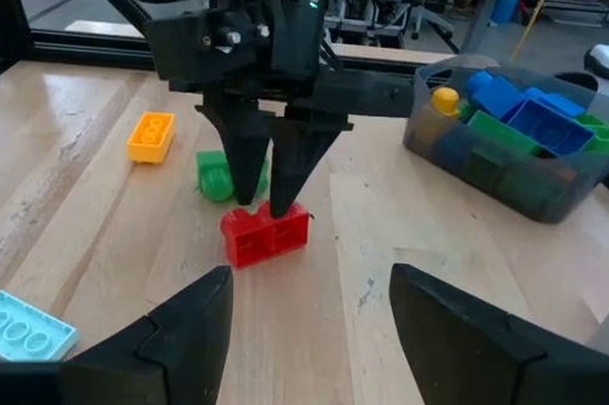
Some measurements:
Which image half, right or left, should the arm drop a lid in so it is on the other side from the blue block near (9, 328)?
Answer:
right
If this image were displayed mirrored, would the orange block near (154, 131) show up on the right or left half?
Answer:
right
The blue block near (9, 328) gets reached by a sideways scan starting at the image centre if the scan goes which way, left or right?
Answer:
left
With the camera turned upside down around its lens axis, which side of the green block near (484, 123) would the orange block near (154, 131) be on, left or right?
Answer:
right
Hit the green block near (484, 123) from its right side, as seen in the image: would it move toward the picture's middle?
Answer:
yes
